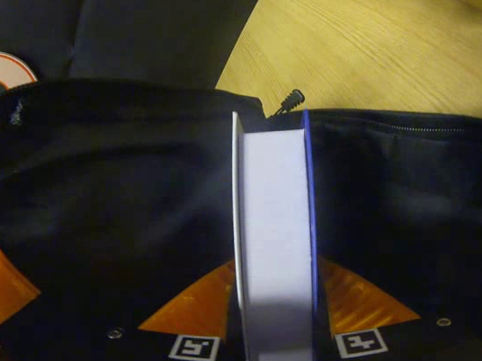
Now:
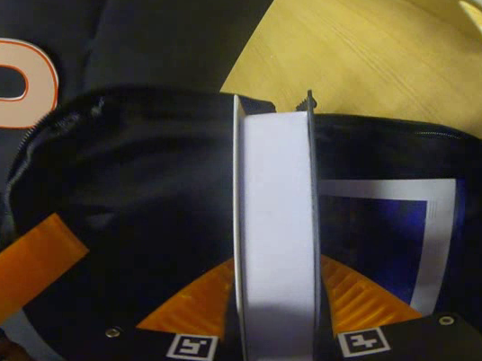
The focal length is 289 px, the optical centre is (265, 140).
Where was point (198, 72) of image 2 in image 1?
[187, 74]
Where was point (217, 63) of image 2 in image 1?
[206, 65]
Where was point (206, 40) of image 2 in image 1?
[191, 41]
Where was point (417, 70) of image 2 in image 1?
[419, 51]
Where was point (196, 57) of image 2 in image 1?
[183, 60]
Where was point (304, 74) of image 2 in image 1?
[294, 67]
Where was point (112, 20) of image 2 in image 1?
[91, 25]
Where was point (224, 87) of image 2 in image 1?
[215, 91]
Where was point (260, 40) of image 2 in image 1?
[248, 38]
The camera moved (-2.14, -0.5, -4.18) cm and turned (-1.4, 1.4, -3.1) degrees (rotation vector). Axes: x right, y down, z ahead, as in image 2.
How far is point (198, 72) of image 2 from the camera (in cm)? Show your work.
Match in image 1: (187, 74)
Lens distortion: too large to triangulate
Depth ≈ 60.1 cm
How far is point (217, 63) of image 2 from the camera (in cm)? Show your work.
Match in image 1: (206, 65)
Lens distortion: too large to triangulate
Depth ≈ 60.4 cm
